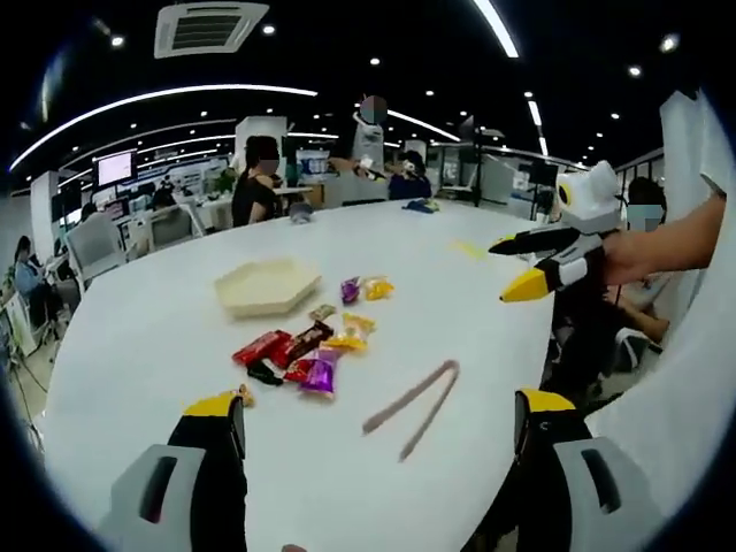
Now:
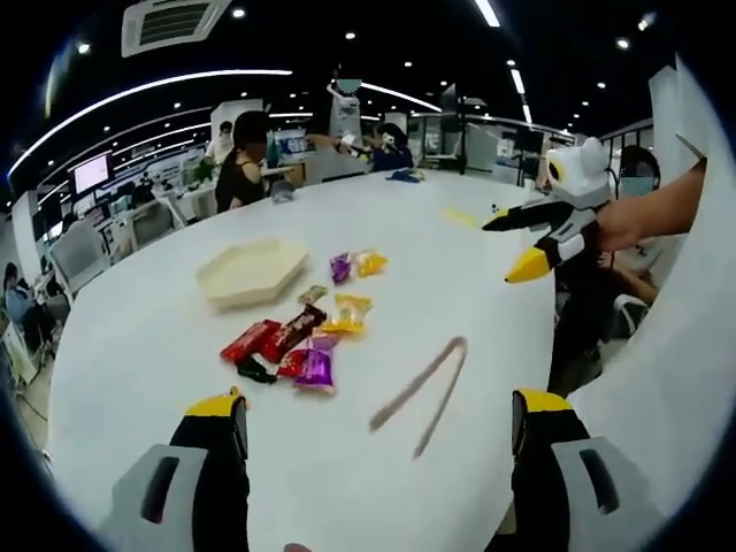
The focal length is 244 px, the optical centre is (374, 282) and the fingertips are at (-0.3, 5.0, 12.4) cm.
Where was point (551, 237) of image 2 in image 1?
[553, 259]
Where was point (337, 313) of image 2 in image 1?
[343, 330]
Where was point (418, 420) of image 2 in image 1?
[406, 429]
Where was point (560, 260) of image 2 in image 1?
[561, 284]
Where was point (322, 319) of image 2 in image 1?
[329, 334]
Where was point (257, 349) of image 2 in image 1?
[267, 354]
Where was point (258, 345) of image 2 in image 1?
[268, 352]
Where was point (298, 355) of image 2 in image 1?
[304, 364]
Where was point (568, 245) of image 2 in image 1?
[570, 268]
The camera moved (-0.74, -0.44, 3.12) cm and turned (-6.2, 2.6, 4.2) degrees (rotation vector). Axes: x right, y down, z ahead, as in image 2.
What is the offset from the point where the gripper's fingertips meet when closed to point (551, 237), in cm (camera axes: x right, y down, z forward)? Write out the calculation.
Match in image 1: (553, 259)
Lens distortion: too large to triangulate
Estimated depth: about 20.2 cm
Right of the camera: about 18.4 cm
Down from the camera: about -4.7 cm
Offset = (right, down, depth) - fingertips = (18.4, -4.7, 20.2) - (-0.3, 5.0, 12.4) = (18.7, -9.7, 7.8) cm
Between the fingers? no
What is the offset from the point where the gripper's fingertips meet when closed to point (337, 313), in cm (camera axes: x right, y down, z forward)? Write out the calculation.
Match in image 1: (343, 330)
Lens distortion: small
Without the rotation = (343, 330) rotated by (6.2, -2.6, -4.2) degrees = (335, 306)
Disparity in y = 306 - 313 = -7 px, too small to triangulate
Estimated depth: about 29.8 cm
Right of the camera = (x - centre x) * depth / focal length = (337 - 374) * 29.8 / 244 = -4.5 cm
Down from the camera = (y - centre y) * depth / focal length = (313 - 282) * 29.8 / 244 = 3.8 cm
Offset = (right, down, depth) - fingertips = (-4.5, 3.8, 29.8) - (-0.3, 5.0, 12.4) = (-4.2, -1.2, 17.4) cm
Between the fingers? no
